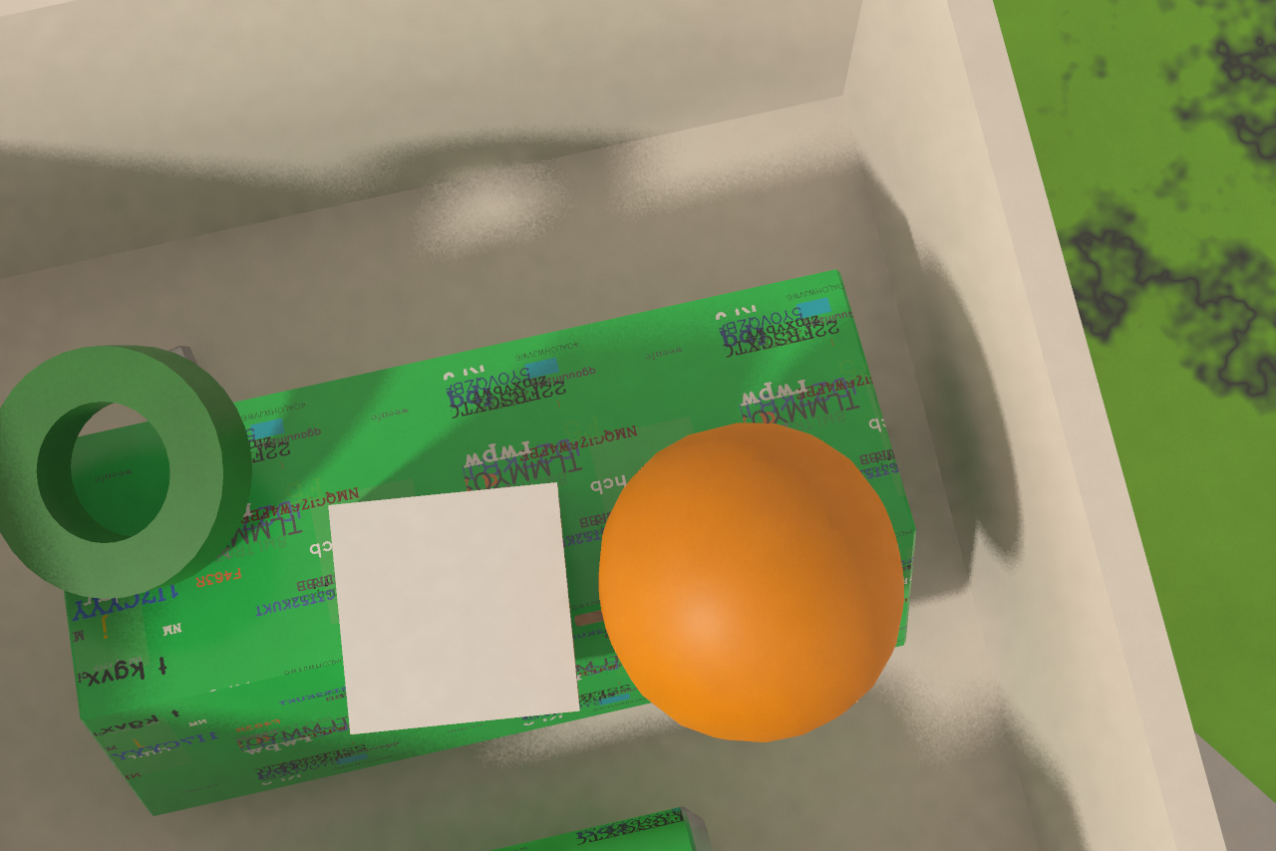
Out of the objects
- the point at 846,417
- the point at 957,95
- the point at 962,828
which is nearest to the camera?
the point at 957,95

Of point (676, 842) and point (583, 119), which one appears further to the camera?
point (583, 119)

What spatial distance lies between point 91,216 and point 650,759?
0.667 feet

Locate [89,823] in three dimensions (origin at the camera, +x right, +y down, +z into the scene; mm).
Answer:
(-143, 104, 672)

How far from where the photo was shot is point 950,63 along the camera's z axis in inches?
21.81

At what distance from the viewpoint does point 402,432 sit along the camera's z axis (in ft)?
2.021

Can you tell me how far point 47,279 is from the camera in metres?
0.704

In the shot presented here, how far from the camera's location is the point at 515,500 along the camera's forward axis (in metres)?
0.558

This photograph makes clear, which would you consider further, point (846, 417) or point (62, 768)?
point (62, 768)

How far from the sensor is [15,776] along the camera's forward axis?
2.213 ft

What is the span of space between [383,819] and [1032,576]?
188 millimetres

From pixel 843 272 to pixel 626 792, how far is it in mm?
153

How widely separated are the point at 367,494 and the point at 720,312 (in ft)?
0.315

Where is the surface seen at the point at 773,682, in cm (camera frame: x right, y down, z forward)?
(2.8, 5.3, 53.4)

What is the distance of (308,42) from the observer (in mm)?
594

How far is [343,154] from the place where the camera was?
671 millimetres

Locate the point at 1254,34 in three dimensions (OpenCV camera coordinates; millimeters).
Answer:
(173, -109, 723)

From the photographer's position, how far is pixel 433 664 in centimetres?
55.6

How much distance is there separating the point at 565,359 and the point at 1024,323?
5.11 inches

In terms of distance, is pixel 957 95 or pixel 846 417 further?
pixel 846 417

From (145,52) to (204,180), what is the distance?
0.090 m

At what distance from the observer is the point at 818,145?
0.712 metres

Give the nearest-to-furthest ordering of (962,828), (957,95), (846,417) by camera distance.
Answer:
(957,95), (846,417), (962,828)
